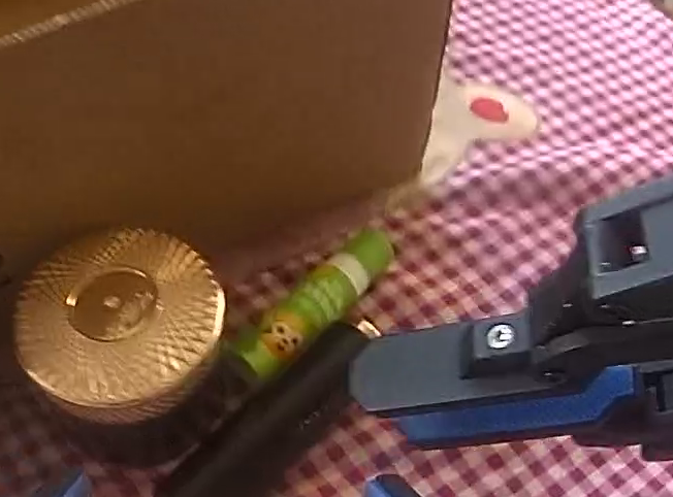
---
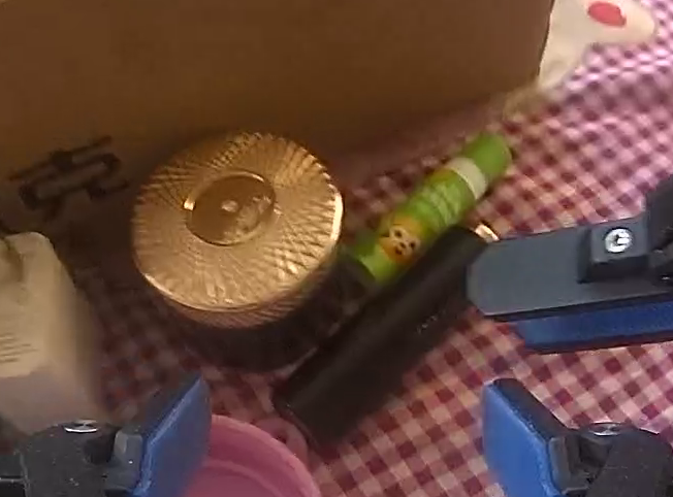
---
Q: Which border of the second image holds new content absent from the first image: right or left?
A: Left.
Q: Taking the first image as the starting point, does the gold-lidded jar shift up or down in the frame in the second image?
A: Up.
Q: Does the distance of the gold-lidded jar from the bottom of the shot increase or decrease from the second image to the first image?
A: Decrease.
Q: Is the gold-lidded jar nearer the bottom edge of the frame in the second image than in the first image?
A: No.
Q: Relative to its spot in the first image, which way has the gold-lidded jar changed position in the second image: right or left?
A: Right.
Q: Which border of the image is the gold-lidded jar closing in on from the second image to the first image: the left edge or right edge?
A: Left edge.
